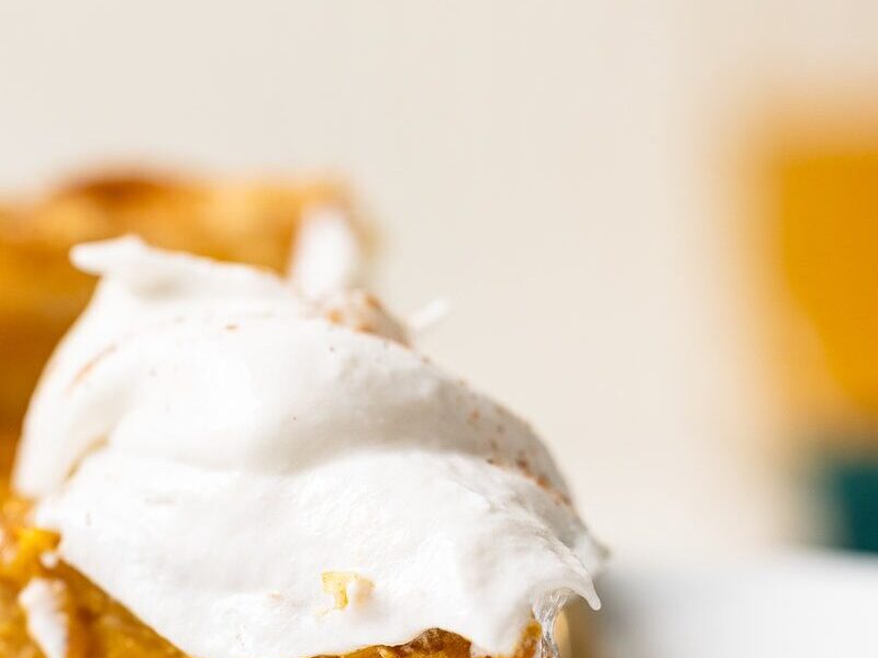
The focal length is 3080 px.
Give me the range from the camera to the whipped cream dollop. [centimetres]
About 30 centimetres from the camera.
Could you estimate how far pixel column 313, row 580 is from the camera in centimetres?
30 centimetres, roughly.
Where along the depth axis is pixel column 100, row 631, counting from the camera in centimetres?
33 centimetres.
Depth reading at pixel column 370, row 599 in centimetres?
I'd estimate 29 centimetres.
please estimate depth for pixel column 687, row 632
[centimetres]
39 centimetres or so.
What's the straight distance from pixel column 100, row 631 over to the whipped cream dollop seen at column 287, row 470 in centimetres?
The distance is about 4 centimetres.
